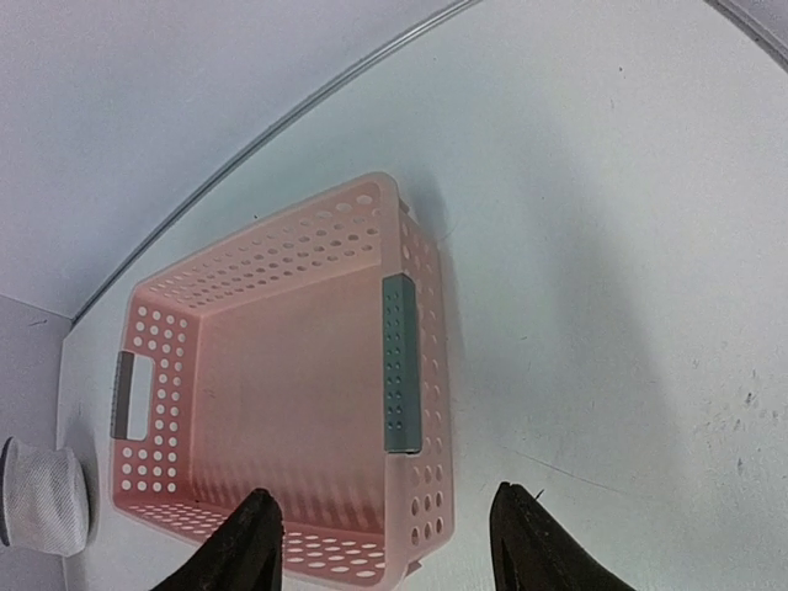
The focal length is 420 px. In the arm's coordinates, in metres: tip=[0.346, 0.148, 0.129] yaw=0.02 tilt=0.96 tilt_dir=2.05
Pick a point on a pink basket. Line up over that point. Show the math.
Pink basket: at (293, 339)
Where the gripper would land: (529, 471)
Gap right in the image ≈ -0.175 m
Gap up in the image ≈ 0.103 m
Image right, in the arm's axes = (cos(yaw), sin(yaw)) = (cos(0.02), sin(0.02)) = (1.000, 0.020)
Image up, in the arm's axes = (-sin(yaw), cos(yaw)) = (-0.020, 1.000)
Move = gap right * image right + gap up * image up = -0.175 * (1.000, 0.020) + 0.103 * (-0.020, 1.000) = (-0.177, 0.099) m
Goal = tip + move = (0.346, 0.148) + (-0.177, 0.099) = (0.169, 0.247) m
Distance to move = sqrt((-0.177)^2 + 0.099^2) = 0.203 m
Already lined up (within 0.02 m)? 0.203 >= 0.02, so no
